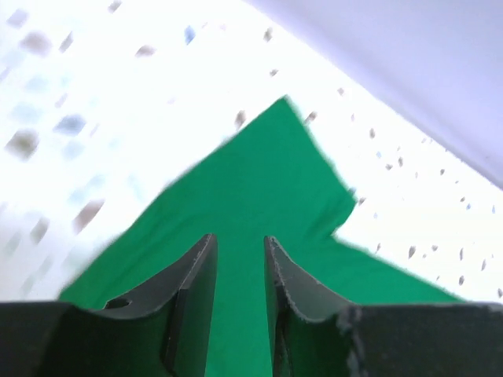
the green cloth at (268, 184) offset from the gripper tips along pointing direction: 6.2 in.
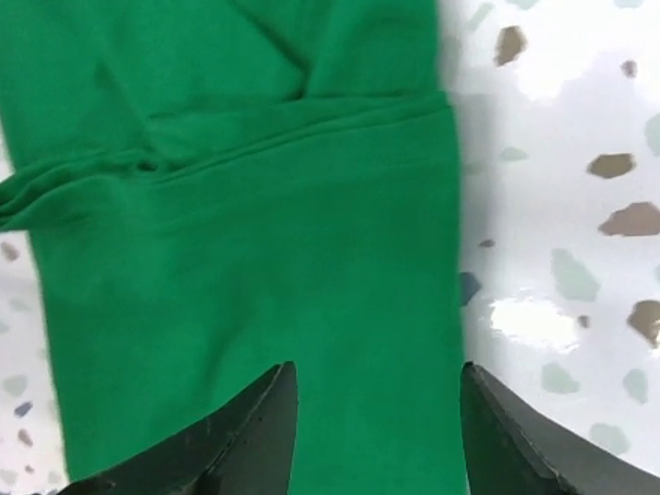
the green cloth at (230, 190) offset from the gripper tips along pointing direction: 3.5 in.
